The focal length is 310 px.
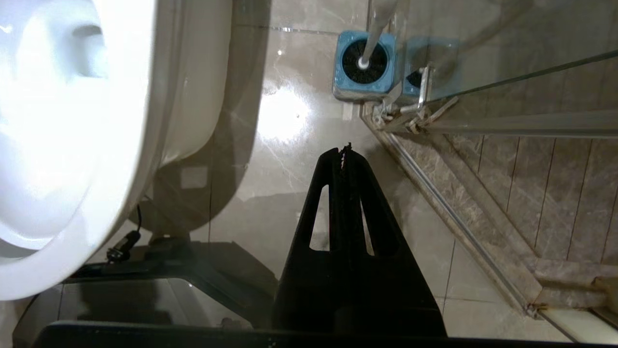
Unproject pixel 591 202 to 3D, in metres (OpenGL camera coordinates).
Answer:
(0.633, -0.060, -0.675)

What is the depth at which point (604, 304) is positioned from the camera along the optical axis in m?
0.671

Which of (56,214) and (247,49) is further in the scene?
(247,49)

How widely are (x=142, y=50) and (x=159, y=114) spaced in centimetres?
6.9

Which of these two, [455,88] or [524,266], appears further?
[524,266]

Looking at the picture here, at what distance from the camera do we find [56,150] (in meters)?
0.459

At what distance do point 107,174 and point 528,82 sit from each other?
0.380 meters

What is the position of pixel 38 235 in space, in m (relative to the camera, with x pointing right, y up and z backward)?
(-0.346, -0.077, -0.394)

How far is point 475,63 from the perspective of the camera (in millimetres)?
257

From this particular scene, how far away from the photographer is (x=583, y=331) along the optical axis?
0.627m

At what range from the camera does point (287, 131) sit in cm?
70.8

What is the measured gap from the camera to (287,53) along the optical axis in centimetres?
67.7

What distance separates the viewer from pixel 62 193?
43.3cm

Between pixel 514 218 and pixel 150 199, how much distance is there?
85.1 centimetres

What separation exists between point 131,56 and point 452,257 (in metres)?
0.737

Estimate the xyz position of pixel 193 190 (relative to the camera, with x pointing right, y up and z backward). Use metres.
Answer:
(-0.275, -0.035, -0.742)

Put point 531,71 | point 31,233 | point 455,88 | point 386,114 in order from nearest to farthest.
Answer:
point 531,71 < point 455,88 < point 31,233 < point 386,114

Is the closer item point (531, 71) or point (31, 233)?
point (531, 71)

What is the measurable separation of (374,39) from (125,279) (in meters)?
0.551

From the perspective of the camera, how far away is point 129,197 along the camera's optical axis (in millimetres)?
337

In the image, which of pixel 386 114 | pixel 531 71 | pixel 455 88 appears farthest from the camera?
pixel 386 114

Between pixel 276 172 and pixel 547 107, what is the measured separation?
1.939ft

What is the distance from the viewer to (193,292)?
0.522 meters
